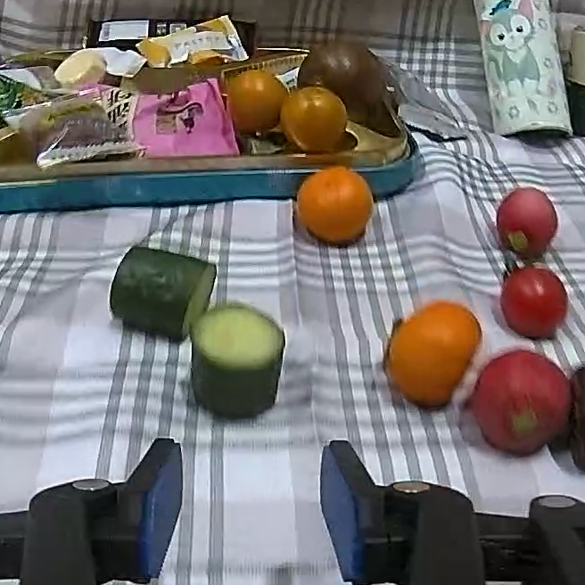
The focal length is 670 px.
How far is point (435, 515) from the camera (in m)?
0.093
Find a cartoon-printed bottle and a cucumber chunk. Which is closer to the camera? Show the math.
Cartoon-printed bottle: pixel (515, 30), depth ≈ 46.0 cm
Cucumber chunk: pixel (238, 344), depth ≈ 25.0 cm
Comparison: 25.0 < 46.0
Closer to the camera: cucumber chunk
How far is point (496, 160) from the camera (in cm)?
45.1
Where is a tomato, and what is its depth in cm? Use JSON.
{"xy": [535, 296], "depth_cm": 29.4}
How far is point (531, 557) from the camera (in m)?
0.089
